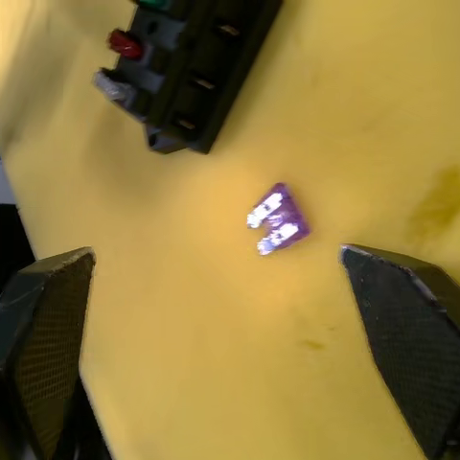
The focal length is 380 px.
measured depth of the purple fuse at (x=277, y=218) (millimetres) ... 116
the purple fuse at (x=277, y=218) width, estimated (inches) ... 0.6
